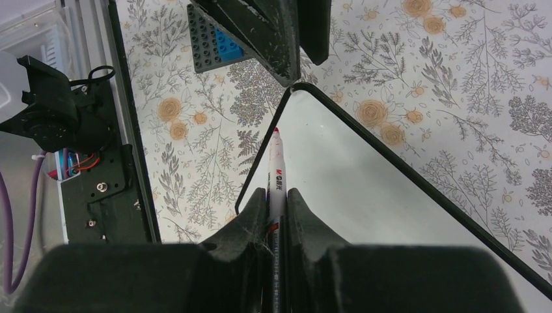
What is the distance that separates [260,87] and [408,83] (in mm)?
210

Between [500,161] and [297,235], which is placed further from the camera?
[500,161]

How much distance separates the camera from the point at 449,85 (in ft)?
1.238

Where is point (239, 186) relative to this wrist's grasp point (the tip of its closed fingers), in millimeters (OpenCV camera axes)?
(-54, 18, 243)

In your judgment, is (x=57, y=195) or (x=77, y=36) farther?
(x=77, y=36)

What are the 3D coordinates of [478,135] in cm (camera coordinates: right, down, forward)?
(25.5, -3.1, 35.7)

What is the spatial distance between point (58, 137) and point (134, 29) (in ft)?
0.812

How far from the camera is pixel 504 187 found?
33.9 centimetres

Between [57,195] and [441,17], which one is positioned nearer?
[441,17]

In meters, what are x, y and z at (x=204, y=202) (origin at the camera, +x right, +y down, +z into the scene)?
(-0.104, 0.060, 0.395)

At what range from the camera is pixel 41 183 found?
1.464 ft

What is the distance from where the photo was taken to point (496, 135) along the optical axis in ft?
1.159

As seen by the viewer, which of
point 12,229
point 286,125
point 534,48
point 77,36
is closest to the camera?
point 286,125

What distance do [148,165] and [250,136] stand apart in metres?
0.162

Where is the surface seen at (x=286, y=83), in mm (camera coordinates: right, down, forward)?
(5, -51, 187)

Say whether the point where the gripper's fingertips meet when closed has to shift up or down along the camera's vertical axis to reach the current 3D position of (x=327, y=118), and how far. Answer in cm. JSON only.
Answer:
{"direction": "up", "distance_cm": 4.9}

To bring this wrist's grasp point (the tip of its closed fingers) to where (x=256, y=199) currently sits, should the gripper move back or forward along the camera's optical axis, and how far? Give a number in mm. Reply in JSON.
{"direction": "back", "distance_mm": 28}

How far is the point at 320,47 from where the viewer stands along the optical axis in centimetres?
21.4

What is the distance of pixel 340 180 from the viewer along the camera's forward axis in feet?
0.745

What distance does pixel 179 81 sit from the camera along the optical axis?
0.448 metres

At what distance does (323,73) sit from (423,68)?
0.138 meters

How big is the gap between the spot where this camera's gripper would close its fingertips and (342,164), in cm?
8.8

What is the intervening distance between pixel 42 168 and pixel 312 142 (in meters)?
0.467

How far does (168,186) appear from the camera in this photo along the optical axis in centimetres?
41.0

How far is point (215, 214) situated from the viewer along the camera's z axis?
15.32 inches

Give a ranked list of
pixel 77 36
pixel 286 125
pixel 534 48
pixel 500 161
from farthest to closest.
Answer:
pixel 77 36 → pixel 534 48 → pixel 500 161 → pixel 286 125

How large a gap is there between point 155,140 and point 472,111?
17.64 inches
